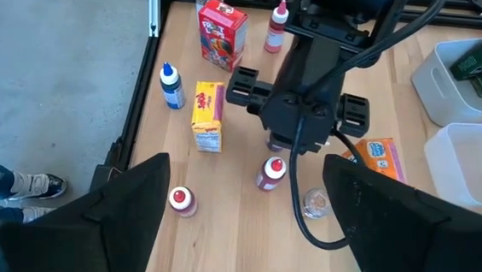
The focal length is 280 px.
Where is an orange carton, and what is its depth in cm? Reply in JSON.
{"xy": [377, 150], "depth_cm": 35.8}
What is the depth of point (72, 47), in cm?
161.4
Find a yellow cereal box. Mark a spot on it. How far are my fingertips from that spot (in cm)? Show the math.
Where the fingertips would meet: pixel (250, 166), depth ≈ 10.9 cm
Yellow cereal box: pixel (205, 121), depth ≈ 37.3 cm
Forward = object depth - fingertip depth = 37.3 - 10.9 = 26.4 cm
Right of the fingertips ≈ -3.6 cm
Down from the fingertips ≈ -1.6 cm
Total distance = √(forward² + right² + down²) = √(26.4² + (-3.6)² + (-1.6)²) = 26.7 cm
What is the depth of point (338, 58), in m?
0.22
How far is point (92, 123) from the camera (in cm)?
141.9
